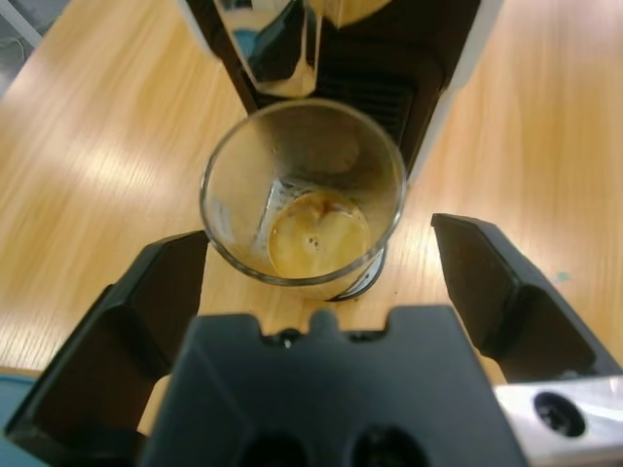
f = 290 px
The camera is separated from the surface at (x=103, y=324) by 2.7 in.
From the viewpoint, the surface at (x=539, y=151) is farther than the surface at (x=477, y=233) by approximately 4.8 in.
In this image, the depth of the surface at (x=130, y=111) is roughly 10.1 in.
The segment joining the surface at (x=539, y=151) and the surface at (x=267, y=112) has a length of 8.3 in.
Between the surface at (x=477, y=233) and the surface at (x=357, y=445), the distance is 2.9 in.
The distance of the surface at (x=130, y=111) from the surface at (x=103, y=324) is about 10.4 in.
